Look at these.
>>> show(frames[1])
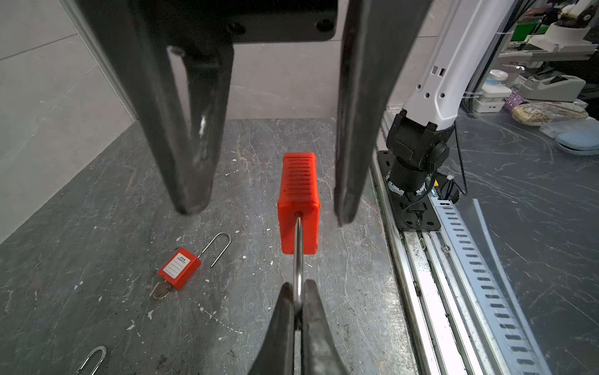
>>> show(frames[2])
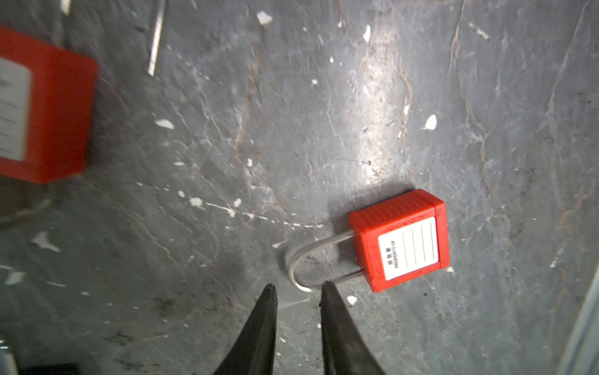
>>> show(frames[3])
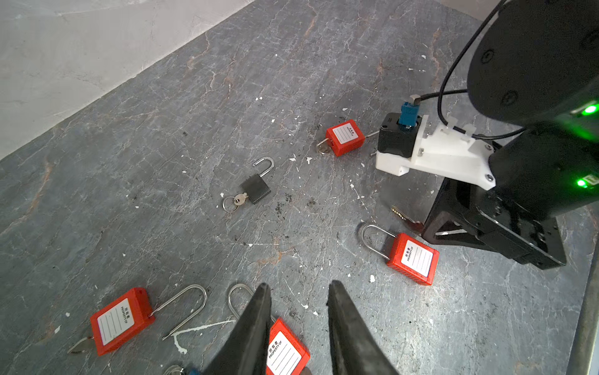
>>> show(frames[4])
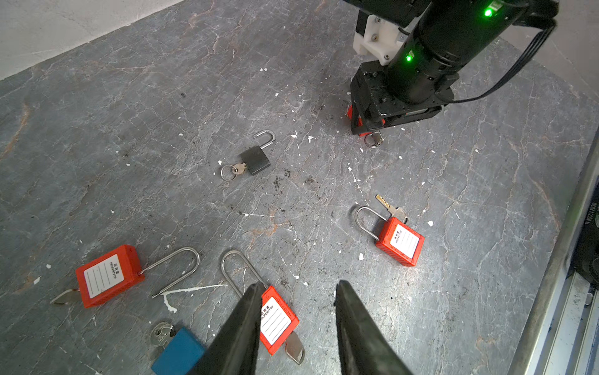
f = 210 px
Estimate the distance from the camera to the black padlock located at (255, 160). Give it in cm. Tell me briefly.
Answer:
Roughly 28.3 cm from the viewpoint.
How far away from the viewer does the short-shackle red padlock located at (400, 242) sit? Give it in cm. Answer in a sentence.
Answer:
I'd estimate 25.6 cm.
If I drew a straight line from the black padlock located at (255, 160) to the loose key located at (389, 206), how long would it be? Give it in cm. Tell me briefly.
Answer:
Around 19.3 cm.
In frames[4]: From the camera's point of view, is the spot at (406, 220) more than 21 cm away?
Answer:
yes
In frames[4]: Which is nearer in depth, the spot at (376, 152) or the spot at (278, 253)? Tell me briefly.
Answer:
Closer: the spot at (278, 253)
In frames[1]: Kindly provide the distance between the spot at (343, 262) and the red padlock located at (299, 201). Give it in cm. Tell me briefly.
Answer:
Straight line: 26.7 cm.
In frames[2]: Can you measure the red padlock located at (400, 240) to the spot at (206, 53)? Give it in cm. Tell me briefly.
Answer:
Around 12.2 cm.
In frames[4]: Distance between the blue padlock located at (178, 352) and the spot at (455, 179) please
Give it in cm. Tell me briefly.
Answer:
About 40.6 cm.
